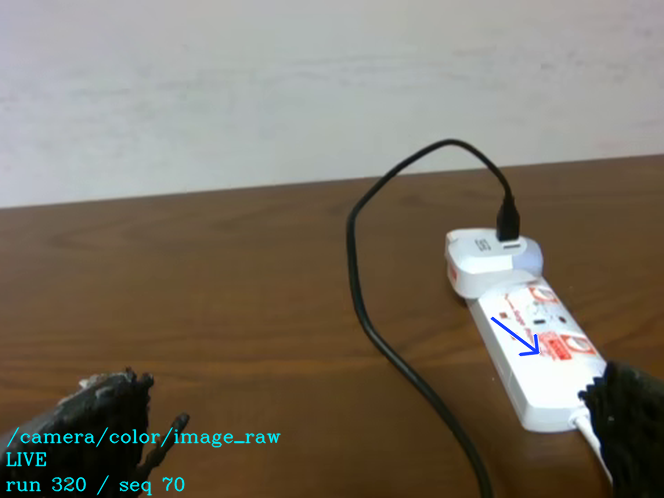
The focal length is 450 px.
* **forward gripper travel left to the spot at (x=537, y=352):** 17.0 centimeters
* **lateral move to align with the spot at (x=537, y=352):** Right 11.7 centimeters
